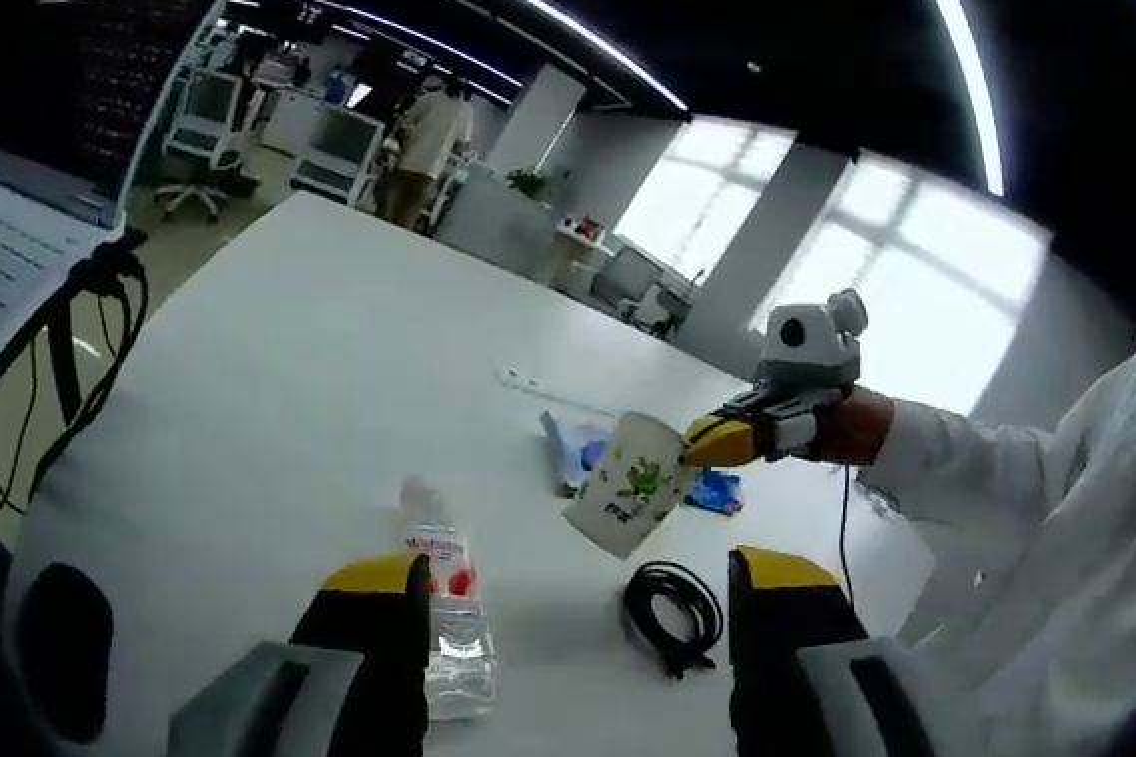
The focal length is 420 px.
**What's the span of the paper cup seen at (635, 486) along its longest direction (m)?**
0.088m

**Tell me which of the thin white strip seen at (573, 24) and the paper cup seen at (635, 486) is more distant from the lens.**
the thin white strip

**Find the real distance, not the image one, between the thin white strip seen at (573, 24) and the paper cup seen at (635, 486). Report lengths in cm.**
443.7cm

